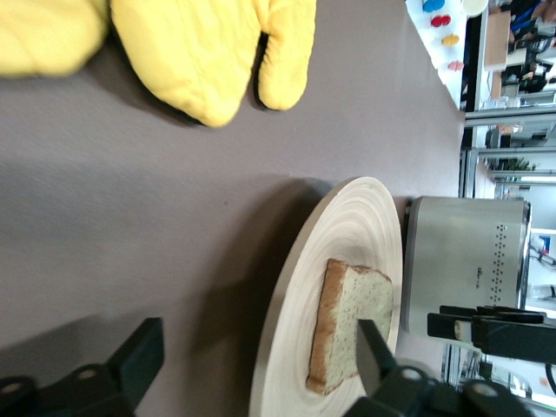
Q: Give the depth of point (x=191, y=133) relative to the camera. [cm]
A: Approximately 17.5cm.
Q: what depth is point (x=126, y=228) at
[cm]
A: Approximately 14.9cm.
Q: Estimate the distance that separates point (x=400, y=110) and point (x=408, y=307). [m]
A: Approximately 0.326m.
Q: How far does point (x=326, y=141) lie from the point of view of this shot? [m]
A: Approximately 0.301m.
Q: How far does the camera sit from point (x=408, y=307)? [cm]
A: Approximately 57.3cm.
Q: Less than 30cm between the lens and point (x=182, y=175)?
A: Yep.
